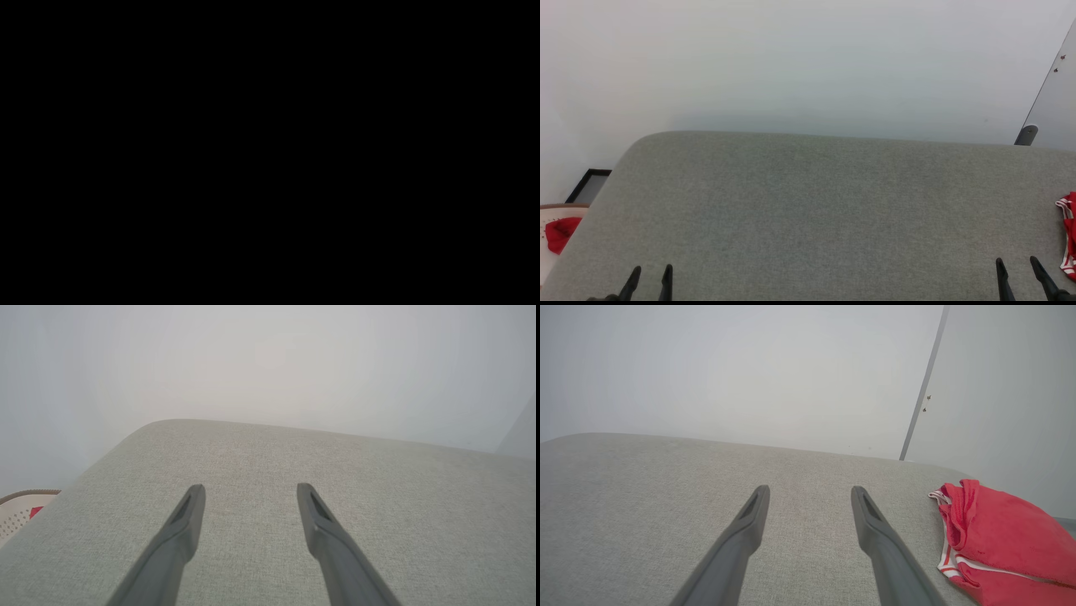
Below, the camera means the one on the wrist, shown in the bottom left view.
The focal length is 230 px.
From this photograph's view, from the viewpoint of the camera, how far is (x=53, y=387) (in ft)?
2.140

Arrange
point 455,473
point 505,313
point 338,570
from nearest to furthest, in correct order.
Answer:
point 338,570 < point 455,473 < point 505,313

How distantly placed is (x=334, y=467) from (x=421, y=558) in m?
0.159

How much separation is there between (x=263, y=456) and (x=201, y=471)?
3.95 inches

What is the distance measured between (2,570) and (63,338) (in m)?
0.666

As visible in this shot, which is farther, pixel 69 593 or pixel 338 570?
pixel 69 593

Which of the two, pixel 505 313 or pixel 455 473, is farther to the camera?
pixel 505 313

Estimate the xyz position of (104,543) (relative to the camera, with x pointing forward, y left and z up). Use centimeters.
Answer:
(22.9, 16.9, -9.2)

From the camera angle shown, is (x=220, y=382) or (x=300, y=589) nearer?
(x=300, y=589)

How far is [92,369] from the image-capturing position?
62.7 centimetres

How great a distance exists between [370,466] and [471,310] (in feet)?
1.690

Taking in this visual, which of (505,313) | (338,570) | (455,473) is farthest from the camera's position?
(505,313)

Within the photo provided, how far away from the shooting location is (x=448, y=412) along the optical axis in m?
0.682

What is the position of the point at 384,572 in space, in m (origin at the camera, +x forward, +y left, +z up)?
(0.233, -0.114, -0.115)

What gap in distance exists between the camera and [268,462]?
0.369m

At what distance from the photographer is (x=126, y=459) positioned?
36.1cm

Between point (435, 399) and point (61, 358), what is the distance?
3.516 feet

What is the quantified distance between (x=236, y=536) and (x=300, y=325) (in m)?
0.531

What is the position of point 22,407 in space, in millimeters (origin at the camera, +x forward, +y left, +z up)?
(560, 662, 129)

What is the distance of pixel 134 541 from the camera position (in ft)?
0.769

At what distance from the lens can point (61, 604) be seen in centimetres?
17.7

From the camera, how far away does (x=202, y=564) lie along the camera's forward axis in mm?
222

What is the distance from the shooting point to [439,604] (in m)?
0.216
